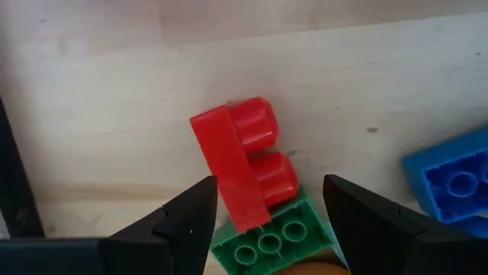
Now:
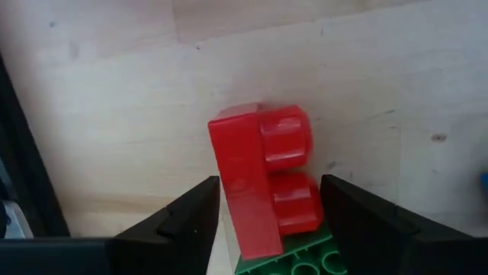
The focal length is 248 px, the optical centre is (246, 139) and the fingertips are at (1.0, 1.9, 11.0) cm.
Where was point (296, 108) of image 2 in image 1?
[262, 101]
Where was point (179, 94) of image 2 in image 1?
[161, 90]
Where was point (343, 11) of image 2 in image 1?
[300, 29]
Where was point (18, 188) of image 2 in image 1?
out of view
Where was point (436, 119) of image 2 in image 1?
[370, 115]
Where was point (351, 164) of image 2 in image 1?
[308, 151]
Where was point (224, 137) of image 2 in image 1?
[205, 130]
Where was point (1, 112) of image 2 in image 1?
out of view
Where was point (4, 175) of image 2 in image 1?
out of view
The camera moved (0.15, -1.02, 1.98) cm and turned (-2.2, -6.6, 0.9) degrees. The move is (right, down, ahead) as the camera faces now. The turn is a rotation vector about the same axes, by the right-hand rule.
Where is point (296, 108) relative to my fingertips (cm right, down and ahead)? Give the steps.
Same point in image 1: (262, 101)
Lens distortion: small
Without the rotation = (262, 101) rotated by (2.2, 6.6, -0.9) degrees = (291, 90)
Shift in y = 90 - 108 = -18 px
Pixels from centre = 90 - 139 = -49 px
Depth = (focal length · move down - pixels from centre · move ahead) / shift = (248 · (-1.02) - (-49) · 1.98) / (-18) = (-252.96 - (-97.02)) / (-18) = -155.94 / (-18) = 8.7 cm
Right of the camera = (x - centre x) · depth / focal length = (296 - 246) · 8.7 / 248 = 1.8 cm
Down from the camera = (y - centre y) · depth / focal length = (108 - 139) · 8.7 / 248 = -1.1 cm
From the fingertips = (right, down, depth) - fingertips = (1.8, -1.1, 8.7) - (1.0, 1.9, 11.0) = (0.8, -3.0, -2.3) cm
Between the fingers? no
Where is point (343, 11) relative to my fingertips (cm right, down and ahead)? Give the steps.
Same point in image 1: (300, 29)
Lens distortion: small
Without the rotation = (300, 29) rotated by (2.2, 6.6, -0.9) degrees = (330, 12)
Shift in x = 330 - 343 = -13 px
Pixels from centre = 330 - 246 = 84 px
Depth = (focal length · move right - pixels from centre · move ahead) / shift = (248 · 0.15 - 84 · 1.98) / (-13) = (37.2 - 166.32) / (-13) = -129.12 / (-13) = 9.9 cm
Right of the camera = (x - centre x) · depth / focal length = (343 - 246) · 9.9 / 248 = 3.9 cm
Down from the camera = (y - centre y) · depth / focal length = (11 - 139) · 9.9 / 248 = -5.1 cm
From the fingertips = (right, down, depth) - fingertips = (3.9, -5.1, 9.9) - (1.0, 1.9, 11.0) = (2.9, -7.0, -1.1) cm
Between the fingers? no
